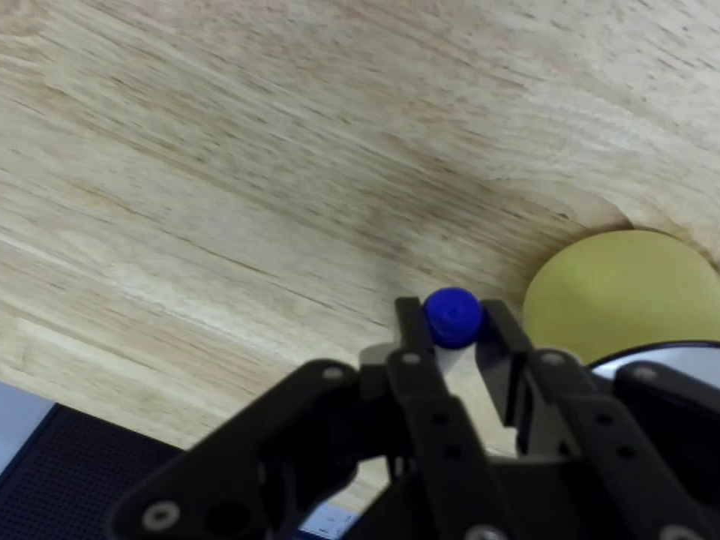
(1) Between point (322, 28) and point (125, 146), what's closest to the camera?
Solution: Point (322, 28).
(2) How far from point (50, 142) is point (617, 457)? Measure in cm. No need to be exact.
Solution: 28 cm.
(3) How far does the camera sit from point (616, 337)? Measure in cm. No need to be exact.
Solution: 19 cm.
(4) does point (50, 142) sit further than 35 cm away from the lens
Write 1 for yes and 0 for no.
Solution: 0
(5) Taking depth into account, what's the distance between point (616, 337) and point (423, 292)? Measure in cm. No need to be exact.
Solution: 11 cm.
